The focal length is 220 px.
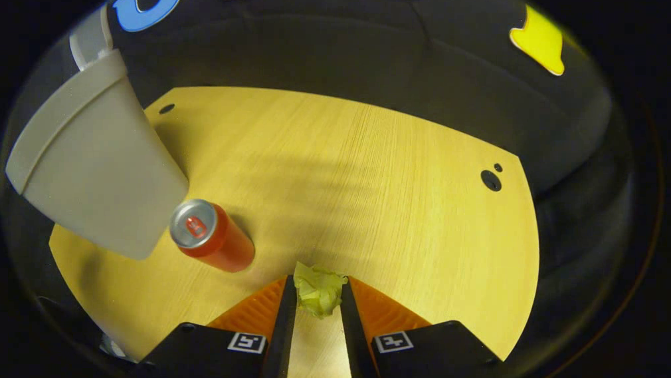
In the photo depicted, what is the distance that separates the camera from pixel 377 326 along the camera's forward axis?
8.0 cm

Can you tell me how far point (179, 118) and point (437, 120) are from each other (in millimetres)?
639

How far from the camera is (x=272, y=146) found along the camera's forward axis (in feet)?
1.17

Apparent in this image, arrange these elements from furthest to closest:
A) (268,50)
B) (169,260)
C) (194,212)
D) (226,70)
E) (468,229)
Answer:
(226,70), (268,50), (468,229), (169,260), (194,212)

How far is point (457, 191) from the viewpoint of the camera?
0.33 m

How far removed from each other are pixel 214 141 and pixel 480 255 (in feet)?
1.76

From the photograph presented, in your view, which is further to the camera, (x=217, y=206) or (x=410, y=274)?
(x=410, y=274)

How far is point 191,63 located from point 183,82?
11.3cm

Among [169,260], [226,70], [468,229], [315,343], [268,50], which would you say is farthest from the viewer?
[226,70]

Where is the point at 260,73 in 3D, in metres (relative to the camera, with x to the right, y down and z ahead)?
(-0.171, -0.320, 0.416)

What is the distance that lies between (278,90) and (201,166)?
0.30 meters

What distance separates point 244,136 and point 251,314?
0.37m

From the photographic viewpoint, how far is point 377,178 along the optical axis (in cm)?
33.4

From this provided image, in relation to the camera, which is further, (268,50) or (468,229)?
(268,50)

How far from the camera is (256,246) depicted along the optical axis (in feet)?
0.83

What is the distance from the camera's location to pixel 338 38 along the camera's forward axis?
0.985 feet

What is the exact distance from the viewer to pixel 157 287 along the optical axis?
191 mm

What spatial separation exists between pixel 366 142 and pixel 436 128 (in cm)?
19.7

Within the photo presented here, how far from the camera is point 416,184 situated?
333 millimetres

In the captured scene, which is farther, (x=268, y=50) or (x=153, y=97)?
(x=153, y=97)

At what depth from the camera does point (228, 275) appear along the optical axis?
225 millimetres

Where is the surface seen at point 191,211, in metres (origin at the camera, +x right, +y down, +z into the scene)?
(-0.128, 0.023, 0.156)

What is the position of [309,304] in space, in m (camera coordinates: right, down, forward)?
(-0.015, 0.086, 0.119)
